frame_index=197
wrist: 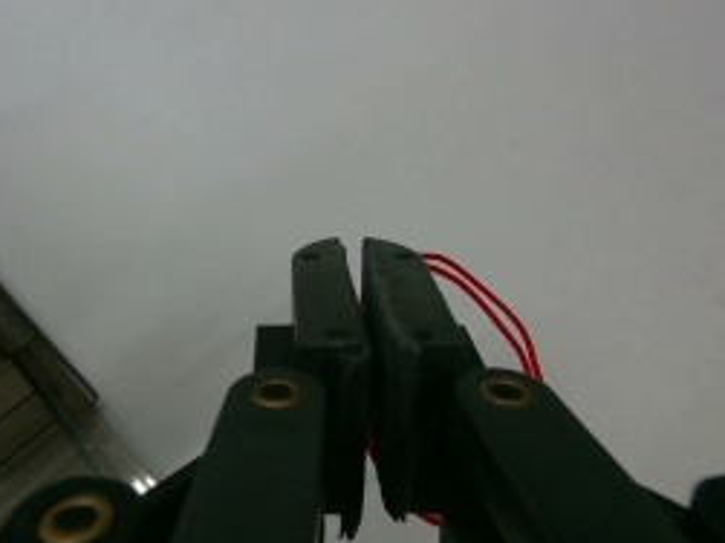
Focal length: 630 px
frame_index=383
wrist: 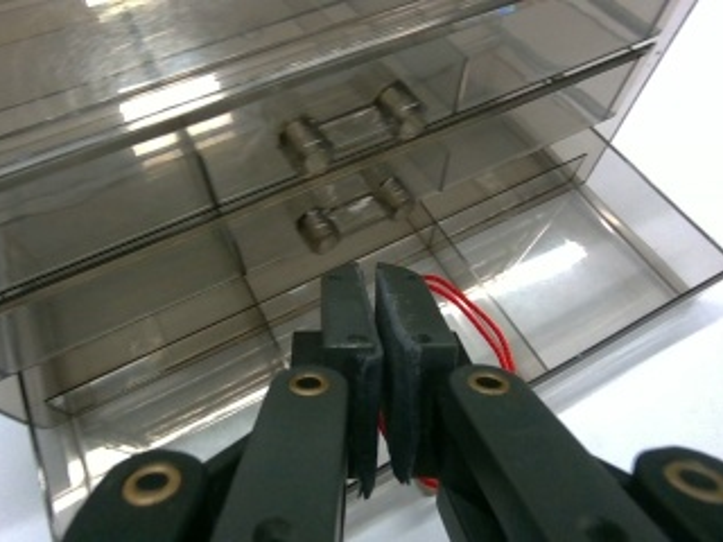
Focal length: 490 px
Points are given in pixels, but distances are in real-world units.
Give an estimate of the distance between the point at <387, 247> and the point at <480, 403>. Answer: 138 millimetres
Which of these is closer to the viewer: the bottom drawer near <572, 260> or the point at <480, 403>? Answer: the point at <480, 403>
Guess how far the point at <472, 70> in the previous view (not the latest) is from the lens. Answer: 244 millimetres
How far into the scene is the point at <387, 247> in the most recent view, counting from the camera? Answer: 203 millimetres
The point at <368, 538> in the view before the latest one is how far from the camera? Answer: 155 millimetres
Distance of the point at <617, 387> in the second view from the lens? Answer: 181 millimetres
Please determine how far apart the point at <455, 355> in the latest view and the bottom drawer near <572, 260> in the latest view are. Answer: 147 millimetres
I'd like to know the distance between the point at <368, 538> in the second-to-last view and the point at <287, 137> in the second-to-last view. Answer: 134 millimetres
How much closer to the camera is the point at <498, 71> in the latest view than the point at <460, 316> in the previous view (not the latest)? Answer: 49 millimetres
